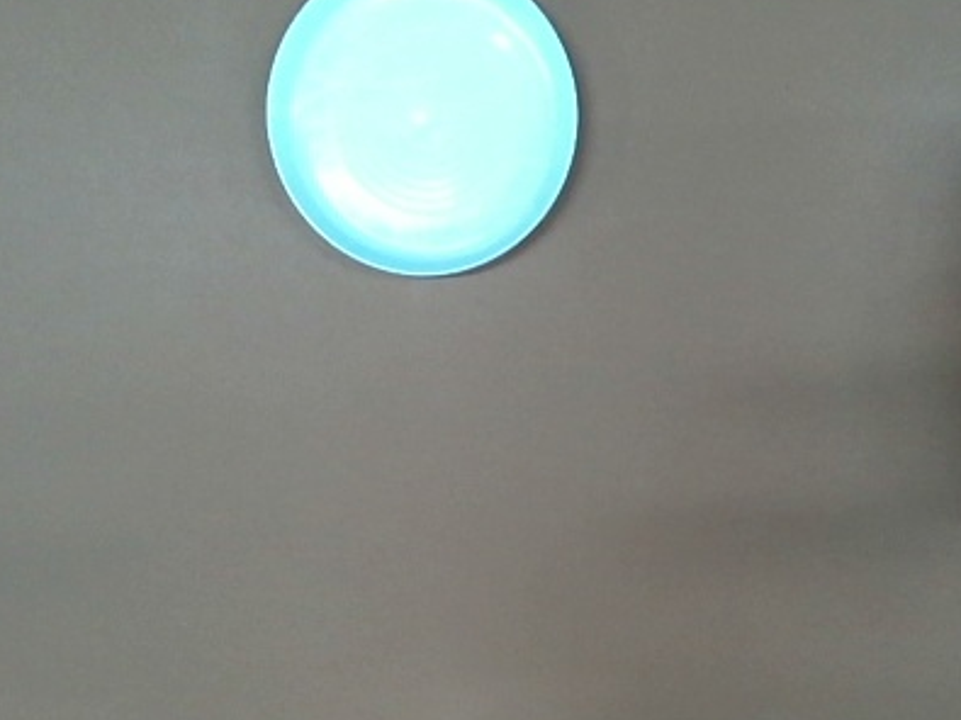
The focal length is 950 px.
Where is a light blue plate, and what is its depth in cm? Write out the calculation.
Pixel: (424, 110)
Edge pixels: (266, 114), (580, 114)
Span in pixels = 580 - 266 = 314 px
Physical span ≈ 18.6 cm
Depth = focal length * physical span / span in pixels = 950 * 18.6 / 314 = 56.3 cm
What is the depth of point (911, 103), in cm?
56.9
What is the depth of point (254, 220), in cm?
58.3
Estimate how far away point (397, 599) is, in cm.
62.4
